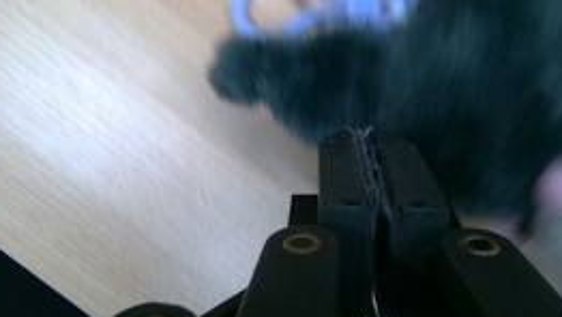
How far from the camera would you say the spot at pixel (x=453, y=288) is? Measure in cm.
approx. 6.5 cm
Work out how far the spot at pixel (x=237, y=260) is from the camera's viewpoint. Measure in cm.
approx. 15.2 cm
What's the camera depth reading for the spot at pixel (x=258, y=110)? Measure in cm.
approx. 15.0 cm
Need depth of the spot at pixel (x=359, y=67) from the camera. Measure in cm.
approx. 11.5 cm
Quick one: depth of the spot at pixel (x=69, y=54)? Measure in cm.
approx. 15.4 cm
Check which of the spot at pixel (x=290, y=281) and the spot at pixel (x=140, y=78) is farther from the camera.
the spot at pixel (x=140, y=78)
